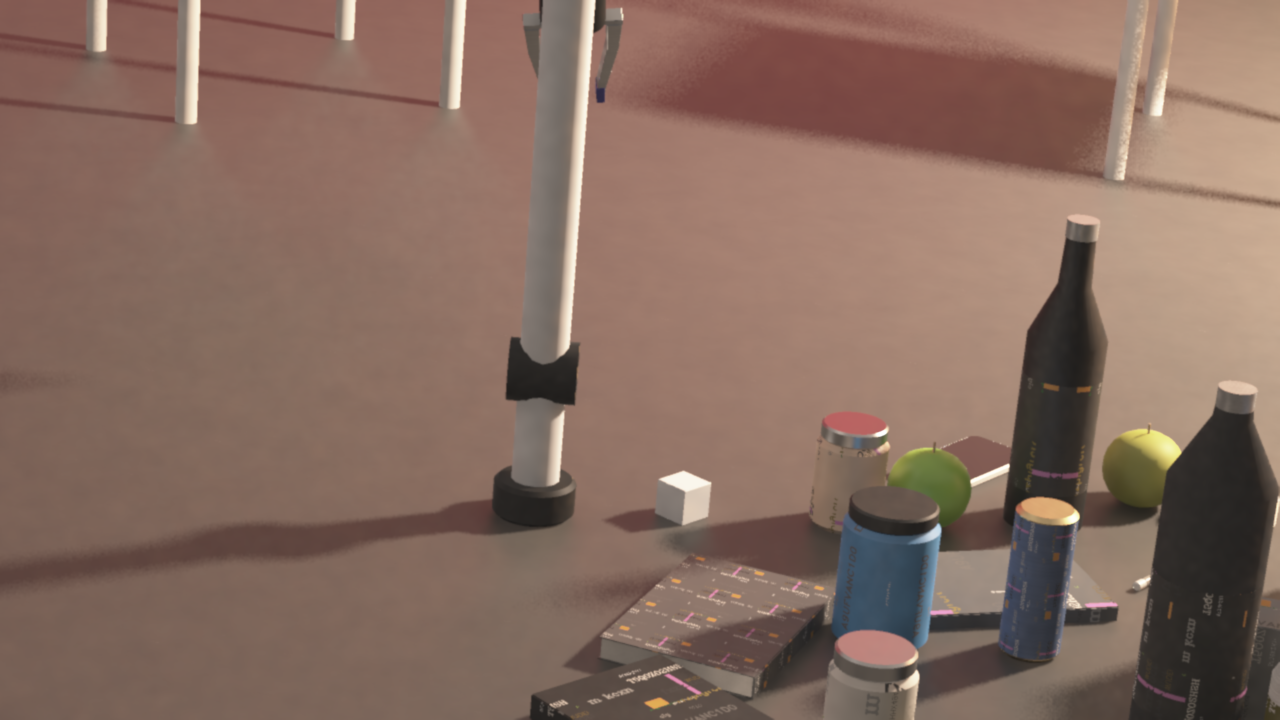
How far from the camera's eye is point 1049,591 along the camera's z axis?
8.056 feet

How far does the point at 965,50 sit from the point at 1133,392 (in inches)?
59.60

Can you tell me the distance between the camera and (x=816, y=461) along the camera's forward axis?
2.707 meters

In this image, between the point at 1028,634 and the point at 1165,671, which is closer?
the point at 1165,671

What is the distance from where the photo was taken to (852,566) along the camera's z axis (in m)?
2.453

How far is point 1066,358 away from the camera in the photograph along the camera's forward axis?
105.78 inches

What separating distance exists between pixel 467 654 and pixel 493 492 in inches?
11.87

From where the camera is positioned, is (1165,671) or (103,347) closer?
(1165,671)

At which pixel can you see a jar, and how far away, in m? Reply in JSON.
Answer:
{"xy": [887, 564], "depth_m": 2.436}

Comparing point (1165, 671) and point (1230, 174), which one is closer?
point (1165, 671)

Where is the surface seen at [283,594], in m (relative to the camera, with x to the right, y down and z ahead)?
(-0.305, 0.200, 2.491)

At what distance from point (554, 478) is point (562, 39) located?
0.424m

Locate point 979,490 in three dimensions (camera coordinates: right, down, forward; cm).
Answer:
(33.1, 12.7, 284.1)

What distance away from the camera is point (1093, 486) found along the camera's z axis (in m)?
2.875

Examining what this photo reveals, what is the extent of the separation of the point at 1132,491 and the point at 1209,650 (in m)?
0.533

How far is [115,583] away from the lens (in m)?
2.485

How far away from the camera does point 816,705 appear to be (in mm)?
2374

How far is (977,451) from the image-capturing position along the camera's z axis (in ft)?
9.567

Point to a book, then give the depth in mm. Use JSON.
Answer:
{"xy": [722, 623], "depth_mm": 2458}
